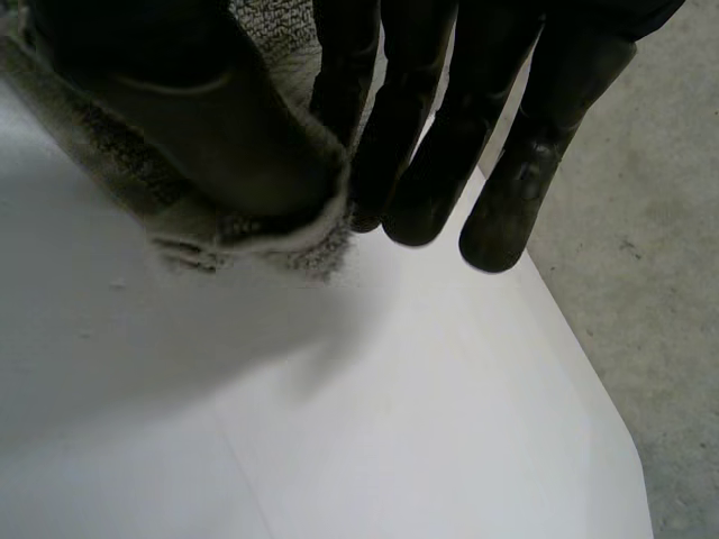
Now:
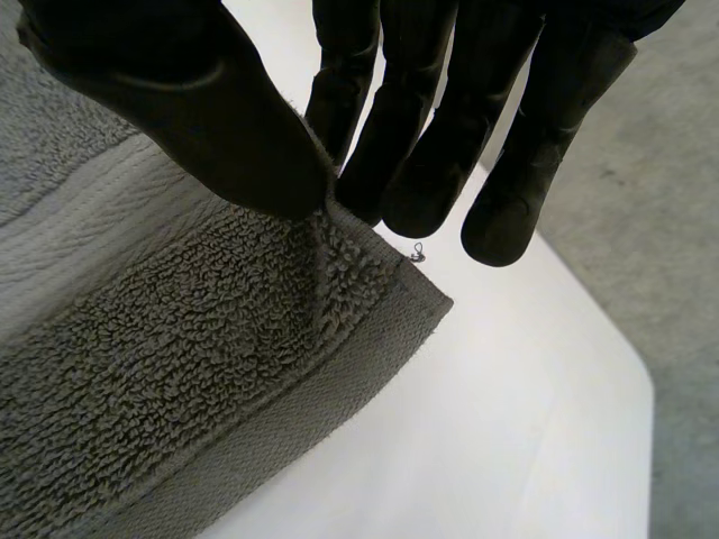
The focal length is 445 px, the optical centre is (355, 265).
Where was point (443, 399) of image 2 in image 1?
[522, 427]
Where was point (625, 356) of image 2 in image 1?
[619, 426]
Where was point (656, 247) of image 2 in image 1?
[661, 323]
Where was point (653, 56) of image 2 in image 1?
[687, 147]
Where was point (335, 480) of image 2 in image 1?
[459, 493]
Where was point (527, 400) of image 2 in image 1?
[573, 447]
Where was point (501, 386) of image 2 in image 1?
[556, 428]
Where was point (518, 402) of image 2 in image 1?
[568, 447]
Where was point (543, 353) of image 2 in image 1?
[574, 404]
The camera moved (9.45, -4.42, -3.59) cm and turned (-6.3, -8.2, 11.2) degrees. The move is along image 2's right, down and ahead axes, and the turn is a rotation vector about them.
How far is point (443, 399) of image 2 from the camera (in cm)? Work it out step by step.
Match in image 1: (522, 427)
Lens distortion: small
Without the rotation = (522, 427) rotated by (6.3, 8.2, -11.2) degrees = (618, 340)
Shift in x = 618 - 443 = 175 px
Pixels from centre = 618 - 355 = 263 px
Depth = (focal length · move right - pixels from centre · move ahead) / shift = (445 · 9.45 - 263 · (-3.59)) / 175 = (4205.25 - (-944.17)) / 175 = 5149.42 / 175 = 29.4 cm
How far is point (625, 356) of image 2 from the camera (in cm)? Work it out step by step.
Match in image 1: (619, 426)
Lens distortion: small
Without the rotation = (619, 426) rotated by (6.3, 8.2, -11.2) degrees = (729, 323)
Shift in x = 729 - 625 = 104 px
Pixels from centre = 729 - 355 = 374 px
Depth = (focal length · move right - pixels from centre · move ahead) / shift = (445 · 9.45 - 374 · (-3.59)) / 104 = (4205.25 - (-1342.66)) / 104 = 5547.91 / 104 = 53.3 cm
